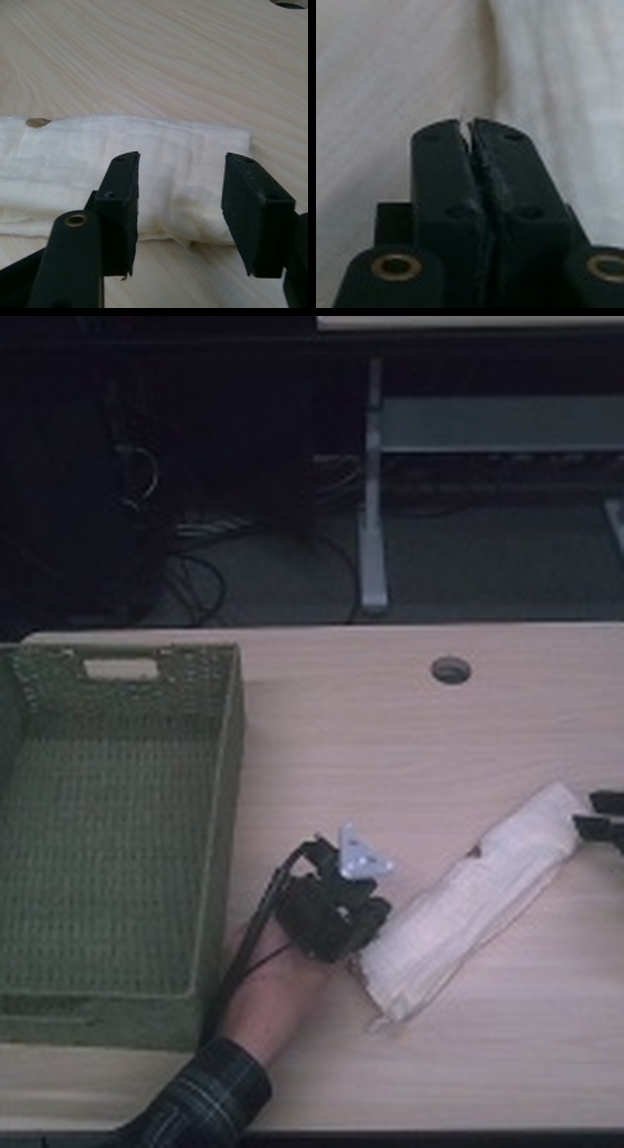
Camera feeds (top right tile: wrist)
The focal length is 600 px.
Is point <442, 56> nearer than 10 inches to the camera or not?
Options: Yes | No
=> Yes
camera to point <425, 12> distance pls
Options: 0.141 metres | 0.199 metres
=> 0.141 metres
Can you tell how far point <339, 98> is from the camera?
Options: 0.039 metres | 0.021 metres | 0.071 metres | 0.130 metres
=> 0.130 metres
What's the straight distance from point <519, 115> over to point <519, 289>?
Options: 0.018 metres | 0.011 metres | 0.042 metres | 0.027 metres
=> 0.042 metres
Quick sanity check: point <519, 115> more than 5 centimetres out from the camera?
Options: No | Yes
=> Yes
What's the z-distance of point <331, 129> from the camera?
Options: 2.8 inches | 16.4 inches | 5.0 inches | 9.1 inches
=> 5.0 inches
